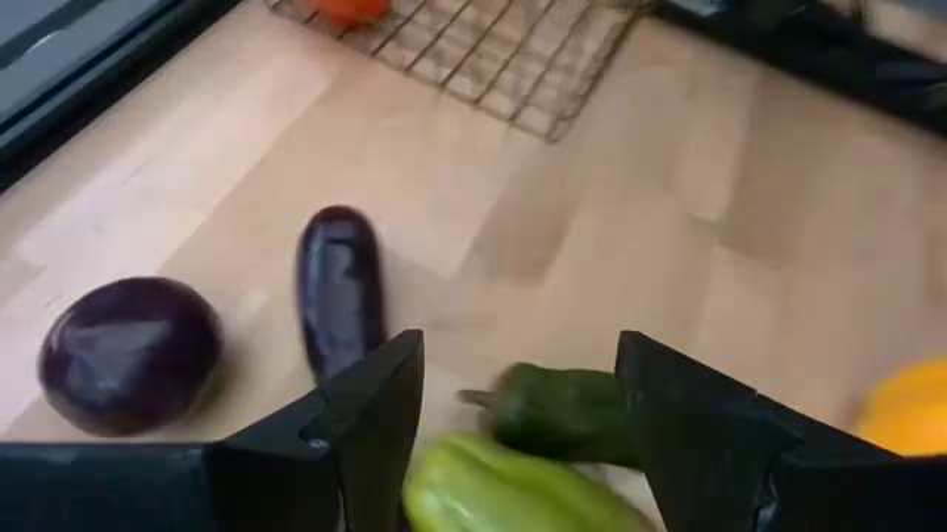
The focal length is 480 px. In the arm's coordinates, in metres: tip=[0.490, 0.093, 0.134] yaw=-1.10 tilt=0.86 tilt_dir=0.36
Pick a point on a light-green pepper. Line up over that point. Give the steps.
Light-green pepper: at (496, 495)
Spot straight below the gripper: (469, 439)
Error right in the picture ≈ 0.010 m
Error up in the picture ≈ -0.022 m
Picture right, in the arm's axes = (cos(yaw), sin(yaw)) = (cos(-1.10), sin(-1.10)) = (0.454, -0.891)
Picture up, in the arm's axes = (-sin(yaw), cos(yaw)) = (0.891, 0.454)
Move = error right × picture right + error up × picture up = 0.010 × (0.454, -0.891) + (-0.022) × (0.891, 0.454) = (-0.015, -0.019) m
New position = tip + move = (0.490, 0.093) + (-0.015, -0.019) = (0.475, 0.074) m
Distance to move = √((-0.015)² + (-0.019)²) = 0.024 m
Lined up before moving (within 0.02 m)? 0.024 ≥ 0.02, so no
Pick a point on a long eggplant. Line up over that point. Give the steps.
Long eggplant: at (339, 284)
Spot straight below the gripper: (469, 439)
Error right in the picture ≈ -0.063 m
Error up in the picture ≈ 0.069 m
Picture right, in the arm's axes = (cos(yaw), sin(yaw)) = (cos(-1.10), sin(-1.10)) = (0.454, -0.891)
Picture up, in the arm's axes = (-sin(yaw), cos(yaw)) = (0.891, 0.454)
Move = error right × picture right + error up × picture up = -0.063 × (0.454, -0.891) + 0.069 × (0.891, 0.454) = (0.033, 0.087) m
New position = tip + move = (0.490, 0.093) + (0.033, 0.087) = (0.523, 0.180) m
Distance to move = √(0.033² + 0.087²) = 0.093 m
Lined up before moving (within 0.02 m)? 0.093 ≥ 0.02, so no
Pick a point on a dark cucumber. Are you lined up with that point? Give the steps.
Dark cucumber: at (560, 411)
Spot straight below the gripper: (469, 439)
Error right in the picture ≈ 0.042 m
Error up in the picture ≈ 0.014 m
Picture right, in the arm's axes = (cos(yaw), sin(yaw)) = (cos(-1.10), sin(-1.10)) = (0.454, -0.891)
Picture up, in the arm's axes = (-sin(yaw), cos(yaw)) = (0.891, 0.454)
Move = error right × picture right + error up × picture up = 0.042 × (0.454, -0.891) + 0.014 × (0.891, 0.454) = (0.032, -0.031) m
New position = tip + move = (0.490, 0.093) + (0.032, -0.031) = (0.522, 0.062) m
Distance to move = √(0.032² + (-0.031)²) = 0.045 m
Lined up (within 0.02 m)? 0.045 ≥ 0.02, so no
